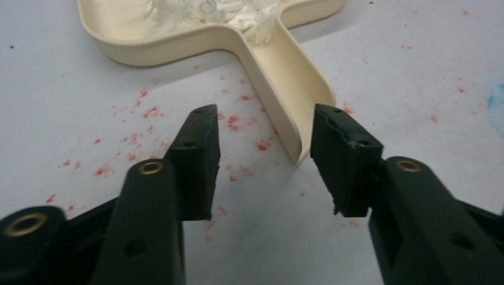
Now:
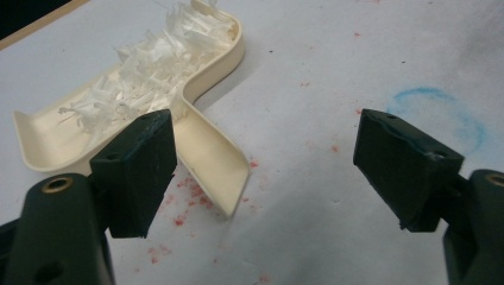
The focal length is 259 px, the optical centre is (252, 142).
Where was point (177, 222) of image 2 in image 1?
[260, 147]
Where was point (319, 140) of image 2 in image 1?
[418, 106]
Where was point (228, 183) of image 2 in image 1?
hidden
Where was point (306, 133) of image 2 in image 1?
[404, 95]
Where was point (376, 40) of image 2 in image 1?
[485, 25]
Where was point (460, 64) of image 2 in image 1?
out of view
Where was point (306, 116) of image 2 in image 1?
[405, 79]
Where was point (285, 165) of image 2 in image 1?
[382, 121]
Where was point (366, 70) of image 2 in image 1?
[472, 52]
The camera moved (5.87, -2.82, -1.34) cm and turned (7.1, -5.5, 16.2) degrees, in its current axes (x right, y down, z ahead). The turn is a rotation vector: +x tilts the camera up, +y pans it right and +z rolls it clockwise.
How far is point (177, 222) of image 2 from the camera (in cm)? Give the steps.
Same point in image 1: (260, 147)
Lens distortion: small
With the camera's turn undone = (260, 147) rotated by (-7.1, 5.5, -16.2) degrees = (291, 173)
Shift in x = 291 - 177 = 114 px
Pixels from centre = 291 - 252 = 39 px
Depth = (focal length · move right - pixels from centre · move ahead) / shift = (259 · 5.87 - 39 · (-1.34)) / 114 = (1520.33 - (-52.26)) / 114 = 1572.59 / 114 = 13.8 cm
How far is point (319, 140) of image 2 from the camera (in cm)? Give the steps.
Same point in image 1: (418, 106)
Lens distortion: small
With the camera's turn undone = (418, 106) rotated by (-7.1, 5.5, -16.2) degrees = (438, 86)
Shift in x = 438 - 319 = 119 px
Pixels from centre = 438 - 252 = 186 px
Depth = (focal length · move right - pixels from centre · move ahead) / shift = (259 · 5.87 - 186 · (-1.34)) / 119 = (1520.33 - (-249.24)) / 119 = 1769.57 / 119 = 14.9 cm
